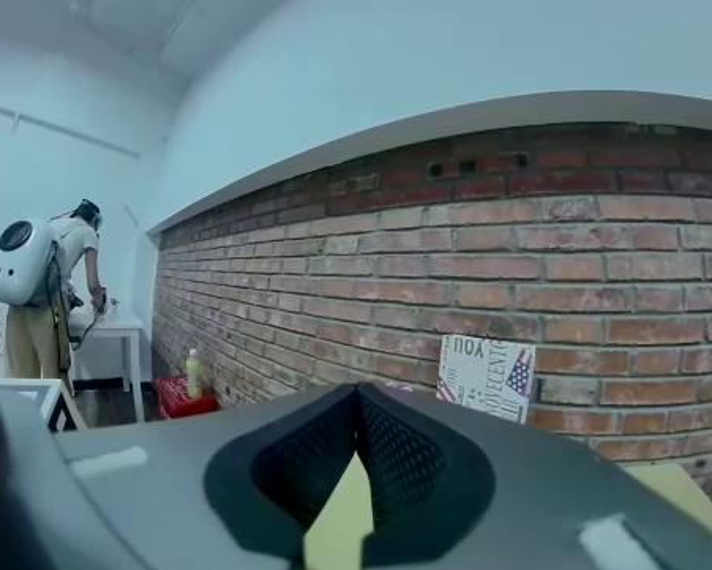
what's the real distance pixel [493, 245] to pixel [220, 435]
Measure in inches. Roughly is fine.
20 inches
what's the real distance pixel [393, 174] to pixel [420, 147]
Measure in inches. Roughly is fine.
4 inches
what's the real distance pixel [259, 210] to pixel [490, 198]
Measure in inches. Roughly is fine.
31 inches
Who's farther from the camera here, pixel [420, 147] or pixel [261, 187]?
pixel [261, 187]
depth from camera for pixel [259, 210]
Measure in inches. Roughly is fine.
34 inches
